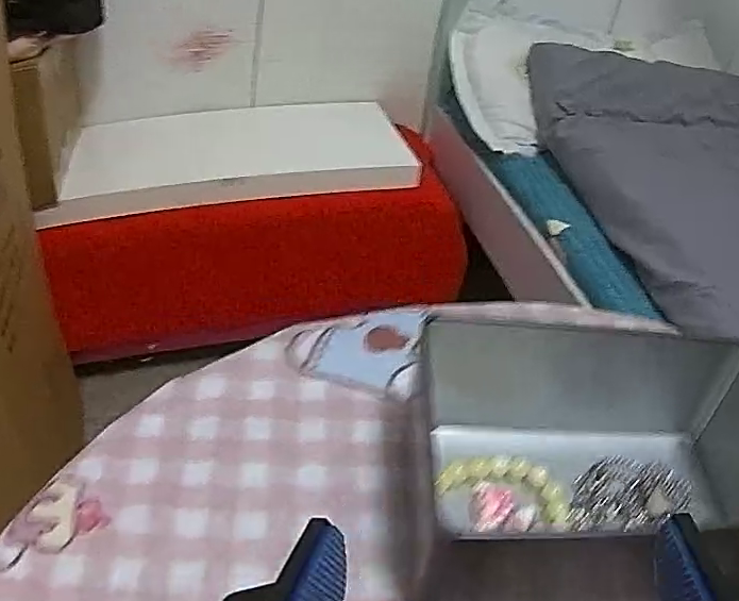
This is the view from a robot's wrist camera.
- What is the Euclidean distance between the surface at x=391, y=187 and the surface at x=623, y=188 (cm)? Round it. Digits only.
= 41
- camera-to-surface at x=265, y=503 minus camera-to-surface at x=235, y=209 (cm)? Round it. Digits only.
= -83
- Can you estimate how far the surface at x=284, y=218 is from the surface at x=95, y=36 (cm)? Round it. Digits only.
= 56
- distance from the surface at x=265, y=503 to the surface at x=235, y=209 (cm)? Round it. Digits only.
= 88
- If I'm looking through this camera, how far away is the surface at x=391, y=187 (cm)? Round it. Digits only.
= 117
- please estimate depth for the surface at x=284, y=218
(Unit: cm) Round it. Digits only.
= 110
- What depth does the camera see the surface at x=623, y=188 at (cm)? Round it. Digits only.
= 94
